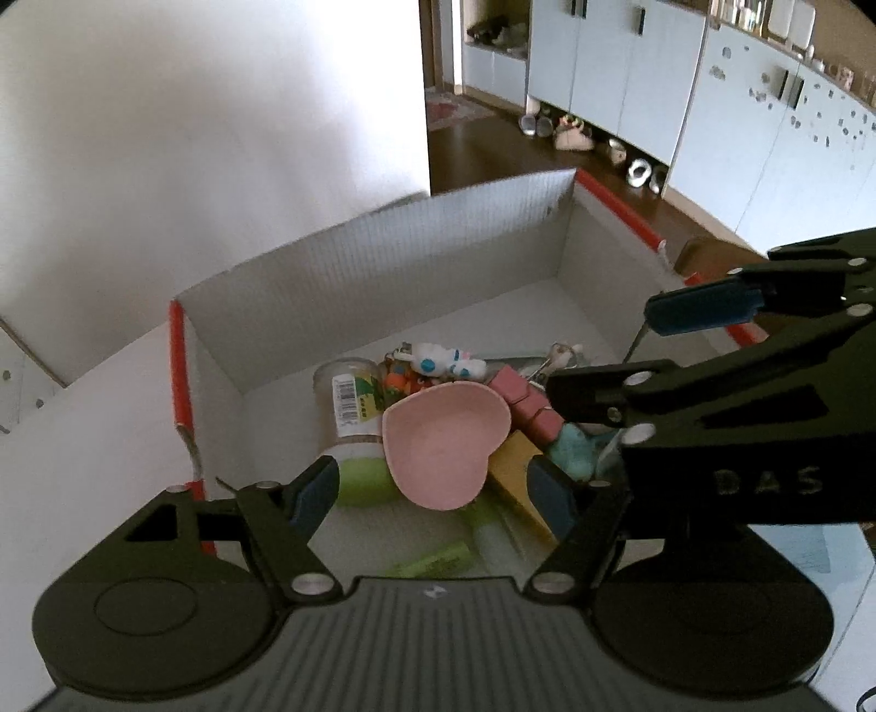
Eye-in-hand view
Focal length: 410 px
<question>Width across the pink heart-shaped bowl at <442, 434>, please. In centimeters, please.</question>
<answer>Approx. 6.4 centimeters</answer>
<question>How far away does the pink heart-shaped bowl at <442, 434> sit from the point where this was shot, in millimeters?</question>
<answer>Approx. 205 millimeters</answer>
